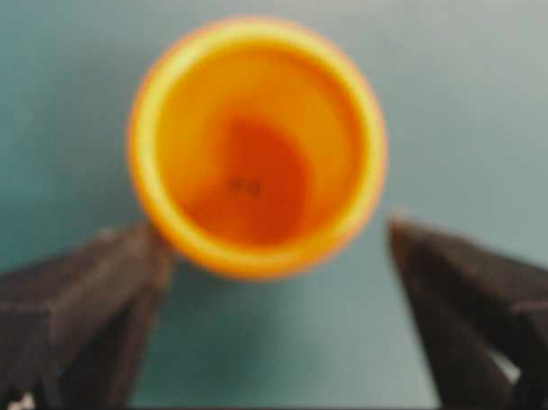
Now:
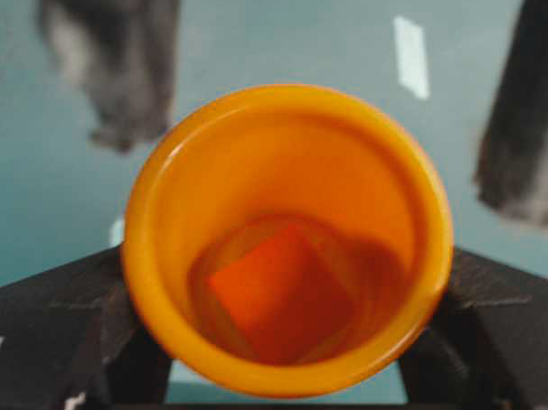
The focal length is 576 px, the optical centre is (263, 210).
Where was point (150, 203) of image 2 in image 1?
moved
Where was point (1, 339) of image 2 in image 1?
out of view
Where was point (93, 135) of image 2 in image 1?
out of view
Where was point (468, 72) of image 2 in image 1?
out of view
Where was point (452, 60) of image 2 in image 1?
out of view
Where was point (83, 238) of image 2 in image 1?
out of view
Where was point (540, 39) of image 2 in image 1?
out of view
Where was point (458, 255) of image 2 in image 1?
on the gripper
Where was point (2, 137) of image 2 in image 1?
out of view
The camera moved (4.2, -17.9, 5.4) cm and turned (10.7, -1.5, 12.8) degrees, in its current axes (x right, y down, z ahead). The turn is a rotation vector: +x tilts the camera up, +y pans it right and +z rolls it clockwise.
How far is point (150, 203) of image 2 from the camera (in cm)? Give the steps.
In image 1: it moved, so can't triangulate
Depth ≈ 10.1 cm
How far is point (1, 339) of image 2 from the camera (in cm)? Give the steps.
In image 1: out of view, so can't triangulate
Depth ≈ 8.5 cm
